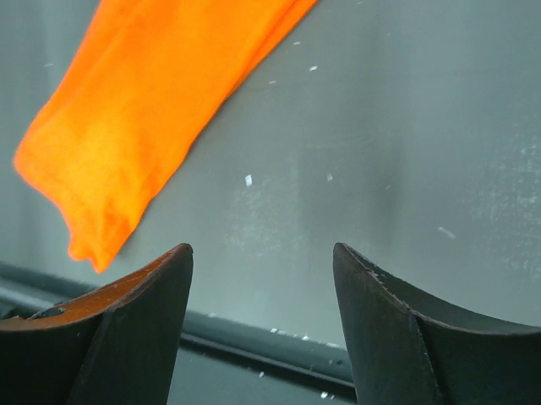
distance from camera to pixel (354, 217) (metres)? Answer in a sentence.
The z-distance from the camera to pixel (354, 217) is 0.217 metres.
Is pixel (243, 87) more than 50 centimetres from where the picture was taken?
No
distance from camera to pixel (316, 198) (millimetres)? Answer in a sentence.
Along the camera's viewing axis, pixel (316, 198) is 227 millimetres out.
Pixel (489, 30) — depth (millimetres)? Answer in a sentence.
From the viewpoint of this photo, pixel (489, 30) is 172 millimetres away.
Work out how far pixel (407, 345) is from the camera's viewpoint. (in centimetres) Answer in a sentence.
Seen from the camera, pixel (407, 345) lies at a depth of 7.2 centimetres.
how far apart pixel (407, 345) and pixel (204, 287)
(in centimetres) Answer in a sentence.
The distance from pixel (407, 345) to pixel (204, 287) is 23.0 centimetres.
